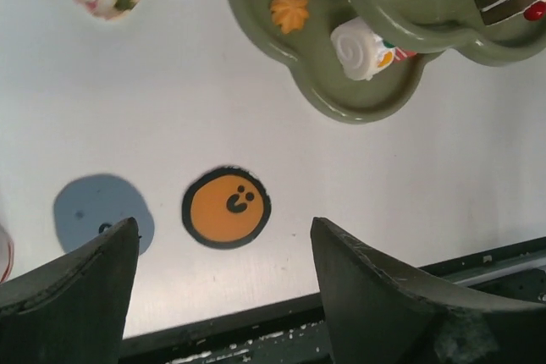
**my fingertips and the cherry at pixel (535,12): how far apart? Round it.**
Close to 30 cm.

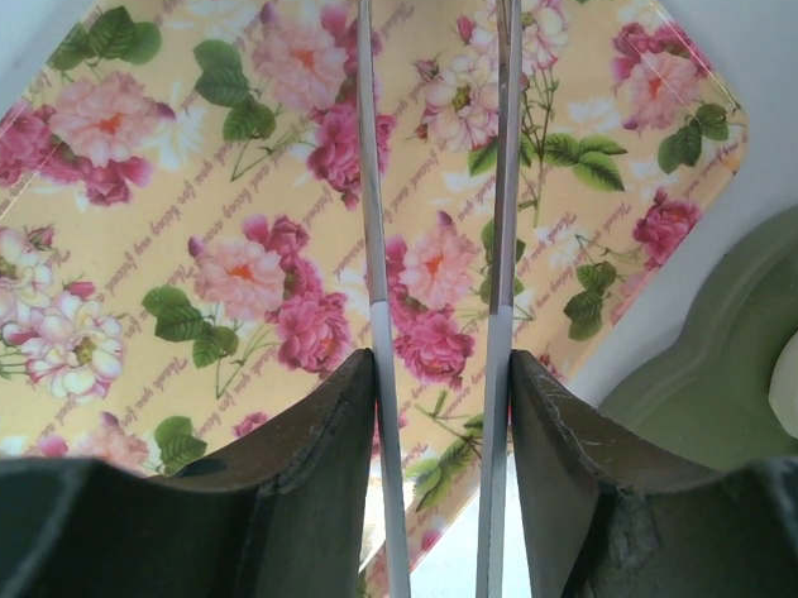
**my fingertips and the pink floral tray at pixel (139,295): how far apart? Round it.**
Close to 12 cm.

